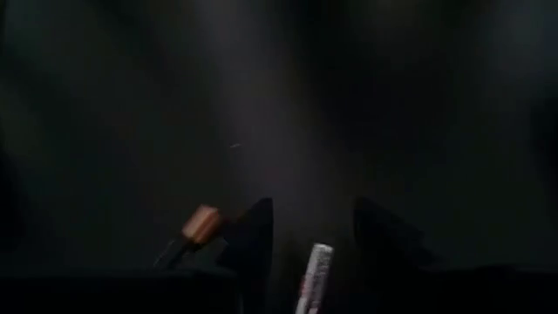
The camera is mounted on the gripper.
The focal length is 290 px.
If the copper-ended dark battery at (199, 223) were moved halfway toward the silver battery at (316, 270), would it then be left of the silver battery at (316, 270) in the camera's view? yes
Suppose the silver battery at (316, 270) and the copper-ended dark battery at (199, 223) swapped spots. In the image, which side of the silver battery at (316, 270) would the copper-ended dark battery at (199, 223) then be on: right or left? right
